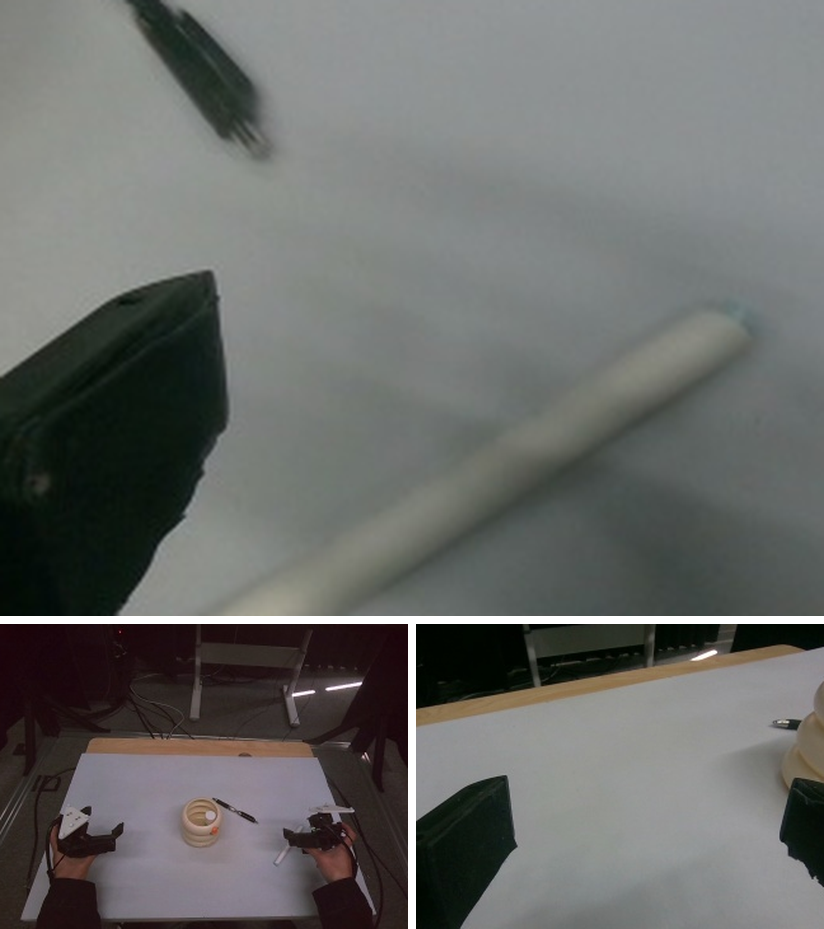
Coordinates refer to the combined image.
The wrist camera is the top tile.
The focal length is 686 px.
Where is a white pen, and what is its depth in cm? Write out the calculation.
Pixel: (513, 469)
Edge pixels: (454, 466), (487, 519)
Apparent size = √((487 − 454)² + (519 − 466)²) = 62 px
Physical size ≈ 1.2 cm
Depth = focal length × physical size / apparent size = 686 × 1.2 / 62 = 13.3 cm
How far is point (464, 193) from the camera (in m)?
0.173
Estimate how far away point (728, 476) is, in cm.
14.2
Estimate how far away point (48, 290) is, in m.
0.168
